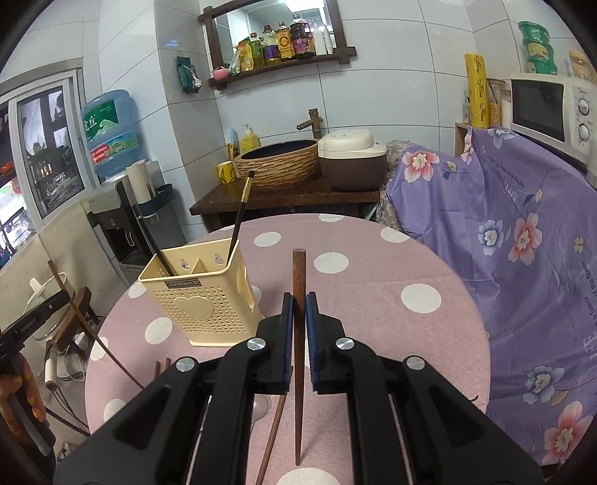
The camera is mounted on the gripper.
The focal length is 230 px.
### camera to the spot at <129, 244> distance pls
93 centimetres

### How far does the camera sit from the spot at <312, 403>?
24 centimetres

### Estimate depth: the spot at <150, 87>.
70 centimetres

